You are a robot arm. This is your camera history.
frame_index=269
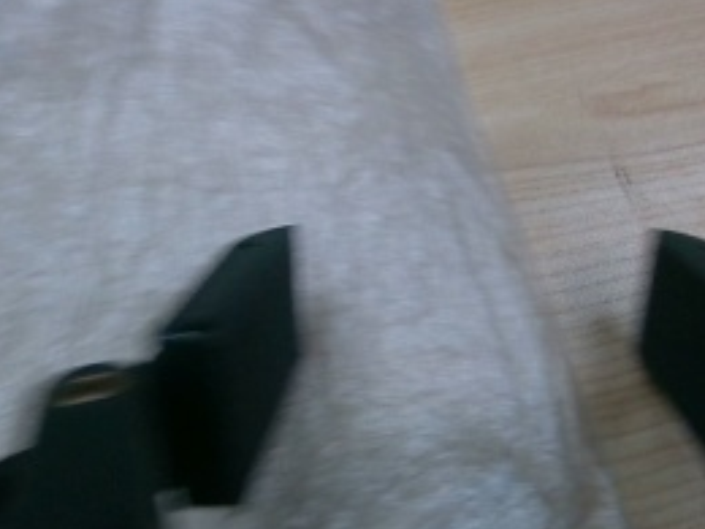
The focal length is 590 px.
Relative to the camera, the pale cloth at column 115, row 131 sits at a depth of 13.3 cm.
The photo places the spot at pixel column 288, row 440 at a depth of 10.2 cm.
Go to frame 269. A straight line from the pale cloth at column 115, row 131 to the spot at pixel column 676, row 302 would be 11.6 cm long.
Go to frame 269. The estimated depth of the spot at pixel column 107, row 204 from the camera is 12.5 cm.
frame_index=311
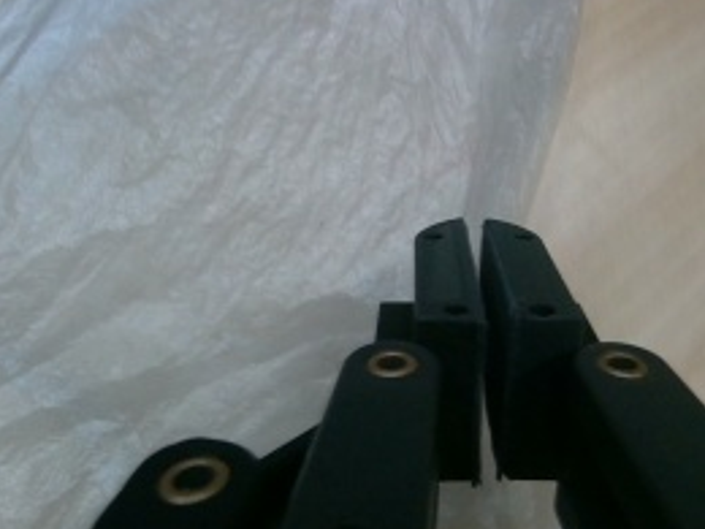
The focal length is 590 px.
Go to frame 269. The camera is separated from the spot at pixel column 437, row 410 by 10.1 cm.
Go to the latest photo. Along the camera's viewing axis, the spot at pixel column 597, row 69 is 14.1 cm out.
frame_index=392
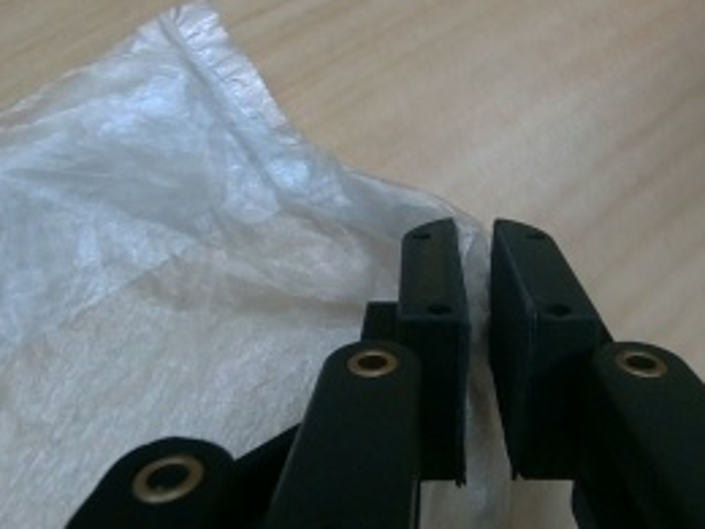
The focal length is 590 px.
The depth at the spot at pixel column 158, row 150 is 12.1 cm.
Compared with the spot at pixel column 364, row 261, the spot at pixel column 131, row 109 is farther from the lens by 2.1 cm.
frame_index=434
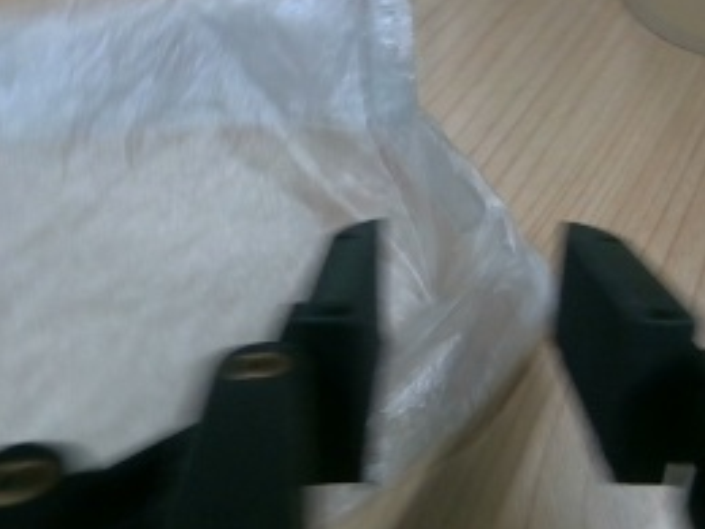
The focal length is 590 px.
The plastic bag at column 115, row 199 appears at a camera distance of 13.5 cm.
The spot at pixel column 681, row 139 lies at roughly 13.4 cm from the camera.
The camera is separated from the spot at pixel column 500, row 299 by 12.0 cm.
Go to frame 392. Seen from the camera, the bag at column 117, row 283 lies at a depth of 10.8 cm.
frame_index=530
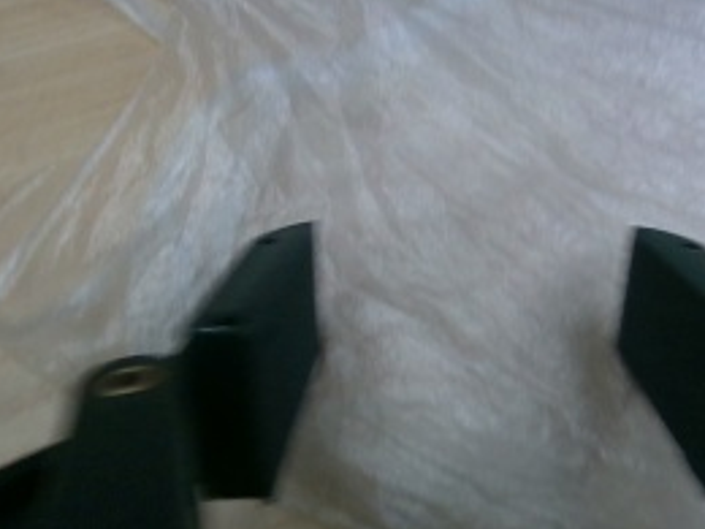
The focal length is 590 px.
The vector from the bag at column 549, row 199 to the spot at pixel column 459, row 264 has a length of 2.4 cm.
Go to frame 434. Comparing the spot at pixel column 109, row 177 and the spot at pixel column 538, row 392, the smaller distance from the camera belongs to the spot at pixel column 538, row 392.
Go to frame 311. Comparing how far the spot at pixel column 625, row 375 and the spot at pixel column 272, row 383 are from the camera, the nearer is the spot at pixel column 625, row 375.
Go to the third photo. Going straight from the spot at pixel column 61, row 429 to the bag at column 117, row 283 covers 2.5 cm.
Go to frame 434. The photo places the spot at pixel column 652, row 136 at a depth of 13.5 cm.
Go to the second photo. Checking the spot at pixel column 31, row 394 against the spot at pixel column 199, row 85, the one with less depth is the spot at pixel column 31, row 394.
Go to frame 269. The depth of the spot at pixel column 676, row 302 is 7.8 cm.
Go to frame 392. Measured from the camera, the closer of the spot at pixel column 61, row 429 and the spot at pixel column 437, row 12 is the spot at pixel column 61, row 429.
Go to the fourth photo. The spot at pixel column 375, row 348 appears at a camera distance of 7.9 cm.
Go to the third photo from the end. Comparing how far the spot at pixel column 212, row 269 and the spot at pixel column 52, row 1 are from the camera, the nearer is the spot at pixel column 212, row 269.
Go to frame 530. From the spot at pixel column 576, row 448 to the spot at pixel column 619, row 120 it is 7.2 cm.
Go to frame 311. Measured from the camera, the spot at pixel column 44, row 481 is 10.9 cm away.
